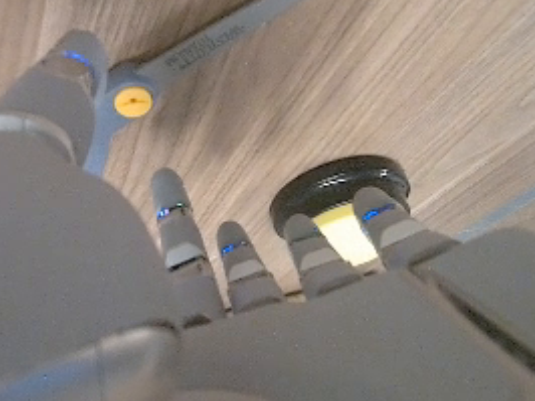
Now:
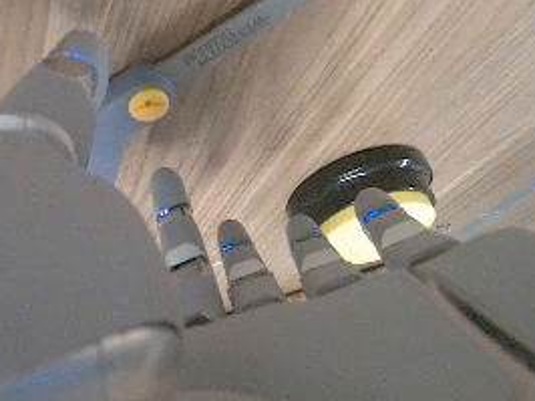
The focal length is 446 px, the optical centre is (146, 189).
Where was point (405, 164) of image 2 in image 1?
[384, 174]
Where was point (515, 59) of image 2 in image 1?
[486, 79]
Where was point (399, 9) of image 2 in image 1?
[370, 26]
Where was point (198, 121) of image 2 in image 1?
[182, 121]
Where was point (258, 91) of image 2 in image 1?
[239, 96]
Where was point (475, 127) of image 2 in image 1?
[451, 143]
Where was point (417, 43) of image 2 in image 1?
[389, 59]
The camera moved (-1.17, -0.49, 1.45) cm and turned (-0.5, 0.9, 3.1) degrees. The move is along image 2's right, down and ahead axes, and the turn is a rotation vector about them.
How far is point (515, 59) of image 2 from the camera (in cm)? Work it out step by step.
In image 1: (486, 79)
Lens distortion: small, but non-square pixels can throw off triangulation
Depth by eye ≈ 21.6 cm
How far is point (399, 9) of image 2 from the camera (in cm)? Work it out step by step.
In image 1: (370, 26)
Lens distortion: small, but non-square pixels can throw off triangulation
Depth by eye ≈ 18.0 cm
